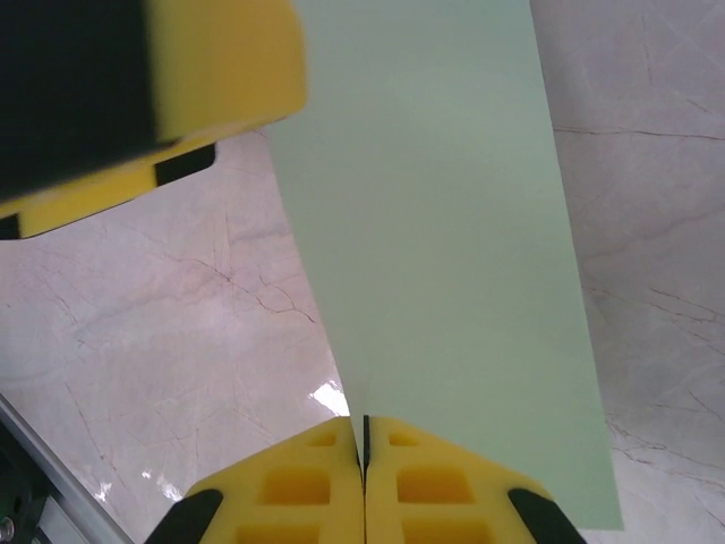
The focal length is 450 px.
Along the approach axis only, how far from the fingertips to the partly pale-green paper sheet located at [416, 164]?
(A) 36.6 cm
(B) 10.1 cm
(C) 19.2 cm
(B)
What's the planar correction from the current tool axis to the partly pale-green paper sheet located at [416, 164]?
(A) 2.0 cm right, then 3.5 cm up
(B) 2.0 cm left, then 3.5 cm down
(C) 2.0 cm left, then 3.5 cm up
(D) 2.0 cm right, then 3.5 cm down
(A)
